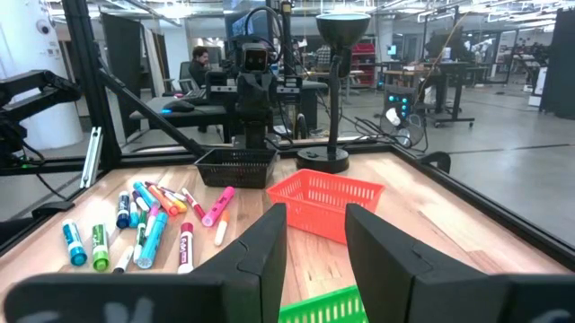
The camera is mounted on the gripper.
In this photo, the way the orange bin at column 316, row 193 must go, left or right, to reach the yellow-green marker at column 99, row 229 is left.
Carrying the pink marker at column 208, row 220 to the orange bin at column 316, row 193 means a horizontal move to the right in the frame.
